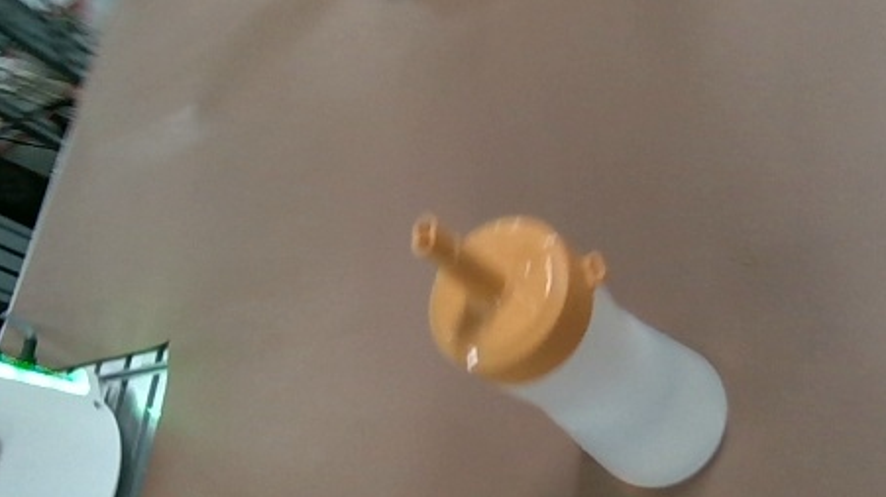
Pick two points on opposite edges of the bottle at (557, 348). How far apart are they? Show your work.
Actual size ≈ 4.9 cm
Edges: (522, 399), (605, 281)
Size in pixels = √((605 - 522)² + (399 - 281)²) = 144 px
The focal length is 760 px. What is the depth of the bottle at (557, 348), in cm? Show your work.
Distance from the camera = focal length · actual size / size in pixels = 760 · 4.9 / 144 = 25.9 cm
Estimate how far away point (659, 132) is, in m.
0.44
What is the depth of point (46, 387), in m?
0.55
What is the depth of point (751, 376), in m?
0.35
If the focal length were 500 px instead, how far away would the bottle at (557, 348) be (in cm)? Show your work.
Distance from the camera = focal length · actual size / size in pixels = 500 · 4.9 / 144 = 17.0 cm
